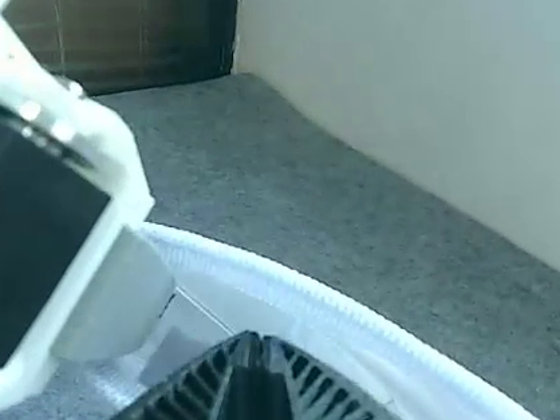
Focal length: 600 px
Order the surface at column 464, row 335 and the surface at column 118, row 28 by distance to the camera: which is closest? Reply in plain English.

The nearer to the camera, of the surface at column 464, row 335 and the surface at column 118, row 28, is the surface at column 464, row 335.

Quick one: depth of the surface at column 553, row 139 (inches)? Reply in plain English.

The distance from the camera to the surface at column 553, row 139 is 17.2 inches.

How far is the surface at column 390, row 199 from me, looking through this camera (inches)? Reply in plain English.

The surface at column 390, row 199 has a depth from the camera of 18.8 inches.

